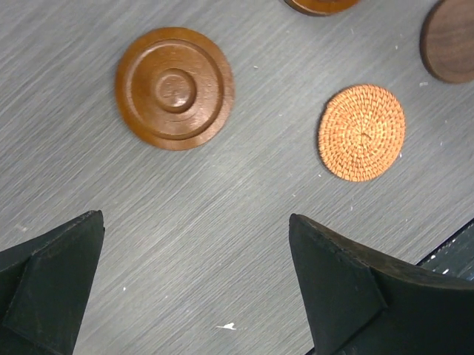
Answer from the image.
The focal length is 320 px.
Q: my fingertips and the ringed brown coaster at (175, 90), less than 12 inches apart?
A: Yes.
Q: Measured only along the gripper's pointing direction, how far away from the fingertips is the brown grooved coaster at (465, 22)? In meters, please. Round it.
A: 0.24 meters.
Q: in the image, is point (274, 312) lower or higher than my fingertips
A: Lower.
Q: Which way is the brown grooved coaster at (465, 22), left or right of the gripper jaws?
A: Right.
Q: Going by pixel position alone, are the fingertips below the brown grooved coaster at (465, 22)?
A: Yes.
